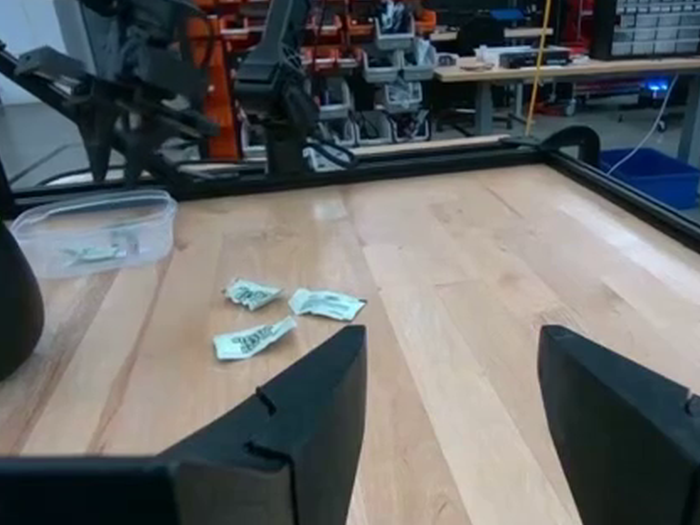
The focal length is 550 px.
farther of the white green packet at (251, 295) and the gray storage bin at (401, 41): gray storage bin
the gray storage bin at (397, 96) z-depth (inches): 91.4
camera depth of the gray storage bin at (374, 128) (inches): 95.8
